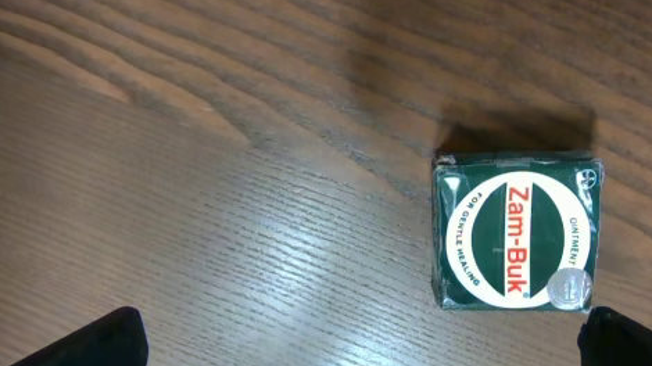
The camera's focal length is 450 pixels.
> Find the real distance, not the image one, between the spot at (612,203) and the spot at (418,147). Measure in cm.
8.7 cm
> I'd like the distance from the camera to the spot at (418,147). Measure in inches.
7.7 in
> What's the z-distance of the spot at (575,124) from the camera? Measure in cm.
18.1 cm
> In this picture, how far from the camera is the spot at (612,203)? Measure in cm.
18.5 cm
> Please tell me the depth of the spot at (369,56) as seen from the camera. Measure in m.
0.191 m
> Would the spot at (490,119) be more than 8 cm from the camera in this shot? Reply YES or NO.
YES
